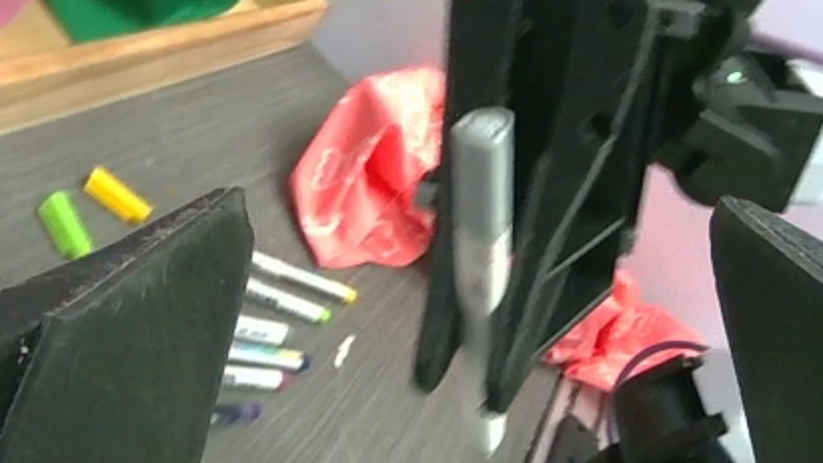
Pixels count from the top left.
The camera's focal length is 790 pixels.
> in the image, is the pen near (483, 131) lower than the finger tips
No.
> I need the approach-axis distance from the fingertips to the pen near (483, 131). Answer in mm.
Approx. 29mm.
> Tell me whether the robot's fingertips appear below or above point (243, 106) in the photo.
Below.
